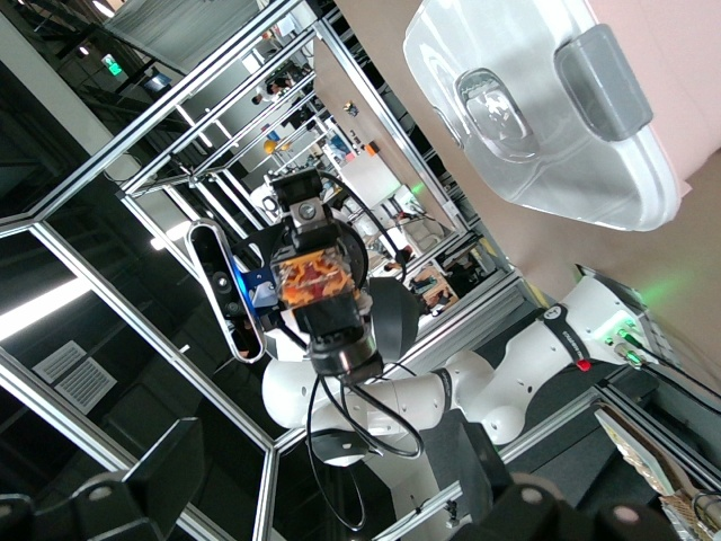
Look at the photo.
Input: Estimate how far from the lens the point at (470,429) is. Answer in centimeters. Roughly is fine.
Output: Somewhere near 14 cm.
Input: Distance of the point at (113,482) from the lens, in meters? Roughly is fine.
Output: Its depth is about 0.11 m.
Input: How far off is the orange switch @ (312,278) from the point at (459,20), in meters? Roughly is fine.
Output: My estimate is 0.25 m.
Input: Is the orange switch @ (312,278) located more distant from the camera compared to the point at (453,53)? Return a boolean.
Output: false
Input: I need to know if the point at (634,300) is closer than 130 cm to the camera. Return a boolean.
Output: true
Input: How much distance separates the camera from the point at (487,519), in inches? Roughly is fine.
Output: 4 in or so.
